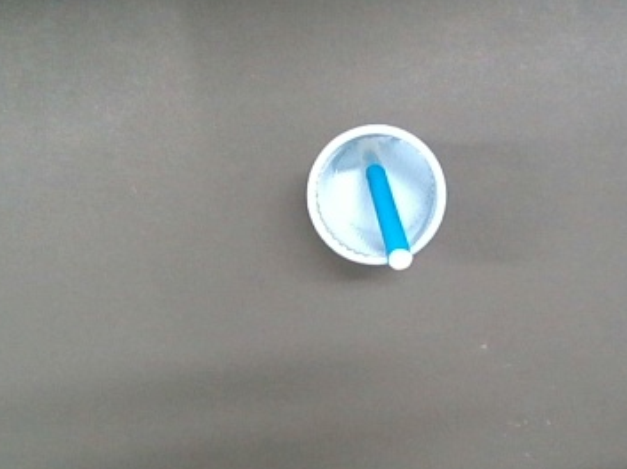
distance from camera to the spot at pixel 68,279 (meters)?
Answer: 0.588 m
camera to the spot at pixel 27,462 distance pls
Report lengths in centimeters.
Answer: 61.5 cm
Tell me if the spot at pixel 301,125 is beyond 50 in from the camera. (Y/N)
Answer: N
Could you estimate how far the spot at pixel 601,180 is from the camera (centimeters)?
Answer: 52.6 cm
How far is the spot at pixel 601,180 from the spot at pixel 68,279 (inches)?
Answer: 17.3 in
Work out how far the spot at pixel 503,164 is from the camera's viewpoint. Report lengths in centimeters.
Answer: 53.3 cm
